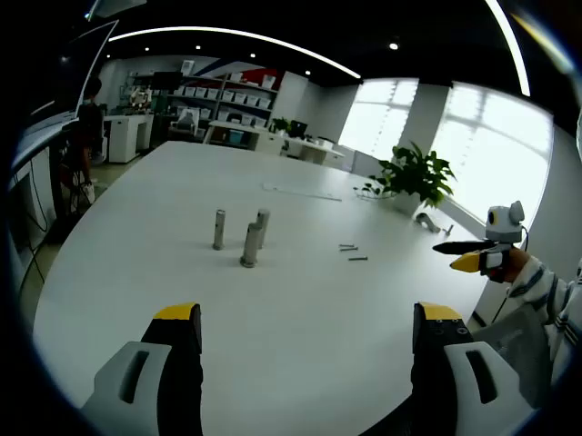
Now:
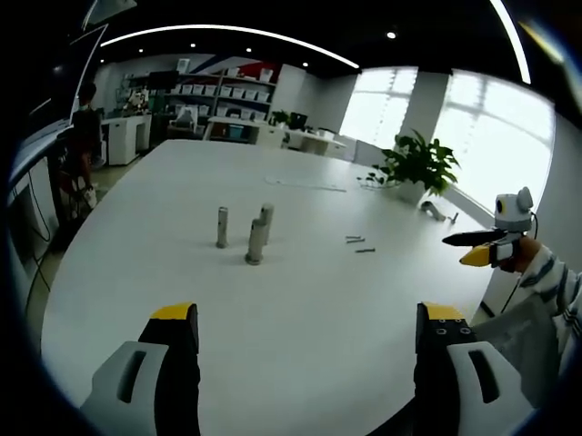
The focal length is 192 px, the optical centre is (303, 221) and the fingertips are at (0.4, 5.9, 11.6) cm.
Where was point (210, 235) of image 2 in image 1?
[207, 237]
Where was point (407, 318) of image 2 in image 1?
[401, 324]
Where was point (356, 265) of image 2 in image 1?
[349, 272]
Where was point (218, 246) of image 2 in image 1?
[214, 248]
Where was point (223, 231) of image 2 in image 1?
[219, 233]
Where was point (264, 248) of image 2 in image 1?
[259, 252]
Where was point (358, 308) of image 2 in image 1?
[351, 312]
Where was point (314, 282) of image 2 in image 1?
[307, 287]
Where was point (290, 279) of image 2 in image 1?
[284, 282]
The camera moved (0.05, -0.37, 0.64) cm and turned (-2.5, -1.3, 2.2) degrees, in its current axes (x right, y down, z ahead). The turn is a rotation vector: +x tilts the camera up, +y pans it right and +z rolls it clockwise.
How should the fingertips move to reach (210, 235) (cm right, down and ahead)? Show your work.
Same point in image 1: (207, 237)
Lens distortion: small
With the camera's turn undone = (207, 237) rotated by (2.5, 1.3, -2.2) degrees = (213, 232)
Shift in x = 213 - 210 = 3 px, too small to triangulate
Depth by eye ~ 28.6 cm
Right of the camera ~ -15.1 cm
Down from the camera ~ 2.3 cm
Offset = (right, down, depth) - fingertips = (-15.1, 2.3, 28.6) - (0.4, 5.9, 11.6) = (-15.5, -3.6, 17.0) cm
Would the fingertips close on that exact spot? no
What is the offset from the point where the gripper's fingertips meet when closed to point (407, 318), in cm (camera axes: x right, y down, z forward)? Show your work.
Same point in image 1: (401, 324)
Lens distortion: too large to triangulate
Depth by eye ~ 23.4 cm
Right of the camera ~ 15.9 cm
Down from the camera ~ 14.7 cm
Offset = (right, down, depth) - fingertips = (15.9, 14.7, 23.4) - (0.4, 5.9, 11.6) = (15.5, 8.8, 11.8) cm
Would the fingertips close on that exact spot? no
